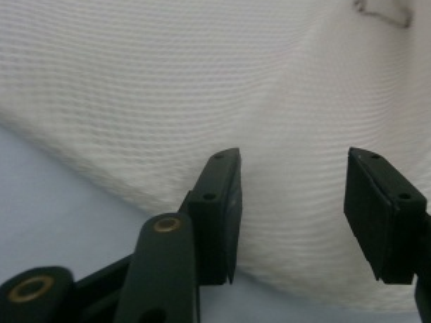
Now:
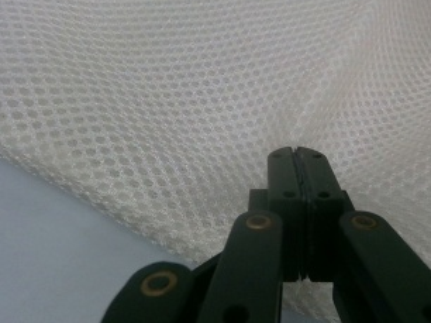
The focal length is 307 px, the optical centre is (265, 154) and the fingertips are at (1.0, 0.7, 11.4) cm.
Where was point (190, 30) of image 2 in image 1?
[169, 51]
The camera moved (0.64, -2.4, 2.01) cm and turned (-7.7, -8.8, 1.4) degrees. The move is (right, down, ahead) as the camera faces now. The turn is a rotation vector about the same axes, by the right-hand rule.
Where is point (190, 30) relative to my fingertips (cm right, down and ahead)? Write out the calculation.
Same point in image 1: (169, 51)
Lens distortion: small
Corrected for the turn = (169, 51) rotated by (7.7, 8.8, -1.4) degrees = (212, 9)
Disparity in x = 212 - 190 = 22 px
Pixels from centre = 212 - 265 = -53 px
Depth = (focal length * move right - pixels from centre * move ahead) / disparity = (307 * 0.64 - (-53) * 2.01) / 22 = (196.48 - (-106.53)) / 22 = 303.01 / 22 = 13.8 cm
Right of the camera = (x - centre x) * depth / focal length = (190 - 265) * 13.8 / 307 = -3.4 cm
Down from the camera = (y - centre y) * depth / focal length = (30 - 154) * 13.8 / 307 = -5.6 cm
Offset = (right, down, depth) - fingertips = (-3.4, -5.6, 13.8) - (1.0, 0.7, 11.4) = (-4.4, -6.3, 2.4) cm
Would closing now pinch that exact spot? no
